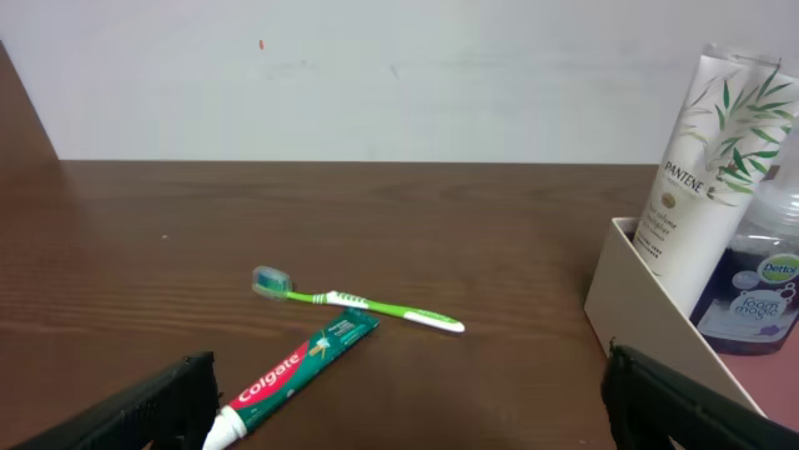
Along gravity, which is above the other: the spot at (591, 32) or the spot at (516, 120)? spot at (591, 32)
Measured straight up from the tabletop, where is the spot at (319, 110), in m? 0.078
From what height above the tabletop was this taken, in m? 0.248
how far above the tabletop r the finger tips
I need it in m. 0.169
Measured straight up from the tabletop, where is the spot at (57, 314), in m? 0.000
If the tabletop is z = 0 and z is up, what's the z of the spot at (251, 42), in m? 0.170
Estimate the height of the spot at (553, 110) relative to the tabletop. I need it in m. 0.081
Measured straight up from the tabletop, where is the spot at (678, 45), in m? 0.168
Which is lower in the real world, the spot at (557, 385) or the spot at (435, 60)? spot at (557, 385)
